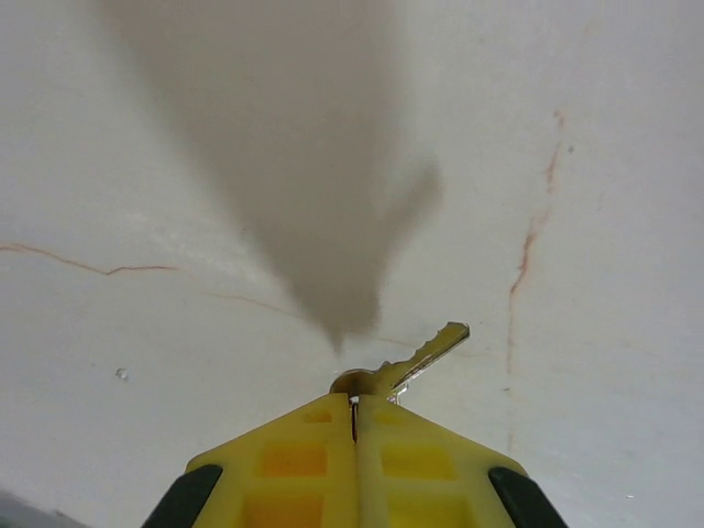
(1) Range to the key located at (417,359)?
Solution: 9.8 cm
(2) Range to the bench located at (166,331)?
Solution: 10.3 cm
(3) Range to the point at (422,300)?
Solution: 9.4 cm
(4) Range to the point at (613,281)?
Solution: 8.9 cm
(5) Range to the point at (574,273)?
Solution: 8.9 cm
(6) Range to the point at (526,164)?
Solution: 8.5 cm
